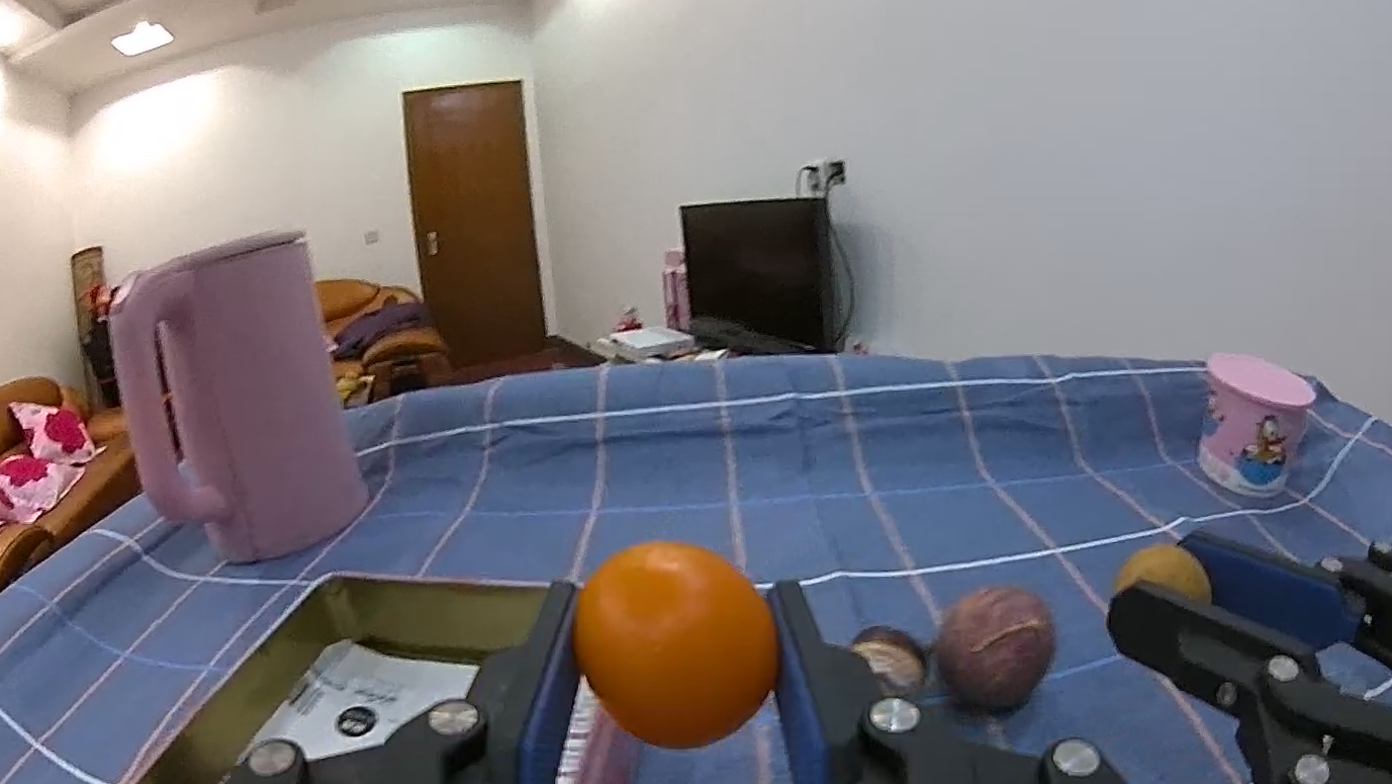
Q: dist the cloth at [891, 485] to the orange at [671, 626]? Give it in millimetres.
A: 330 mm
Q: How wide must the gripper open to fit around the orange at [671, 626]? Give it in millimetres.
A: 33 mm
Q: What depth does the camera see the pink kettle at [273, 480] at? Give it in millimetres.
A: 353 mm
